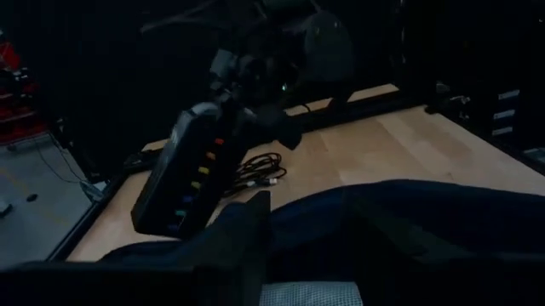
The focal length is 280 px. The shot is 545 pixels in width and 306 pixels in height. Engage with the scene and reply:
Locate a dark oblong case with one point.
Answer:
[184, 173]

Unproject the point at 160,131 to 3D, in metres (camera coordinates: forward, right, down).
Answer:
(1.364, -0.566, -0.122)

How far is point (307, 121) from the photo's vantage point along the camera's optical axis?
64.8 centimetres

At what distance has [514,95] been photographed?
0.596 m

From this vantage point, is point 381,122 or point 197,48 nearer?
point 381,122

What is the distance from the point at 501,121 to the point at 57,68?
5.203 ft

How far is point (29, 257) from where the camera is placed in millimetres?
2050

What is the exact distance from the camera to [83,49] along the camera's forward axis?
1.156 m

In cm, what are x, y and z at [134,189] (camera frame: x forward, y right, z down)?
(61.8, -31.7, 7.7)

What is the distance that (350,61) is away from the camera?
0.323 meters

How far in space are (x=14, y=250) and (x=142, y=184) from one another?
8.033 feet

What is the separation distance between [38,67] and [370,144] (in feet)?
4.567

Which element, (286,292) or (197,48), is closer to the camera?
(286,292)

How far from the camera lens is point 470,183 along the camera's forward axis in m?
0.392

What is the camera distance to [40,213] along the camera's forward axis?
259.3 centimetres

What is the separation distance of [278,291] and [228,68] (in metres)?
0.264

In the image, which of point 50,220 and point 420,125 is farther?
point 50,220

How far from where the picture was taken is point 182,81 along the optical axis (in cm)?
127.1
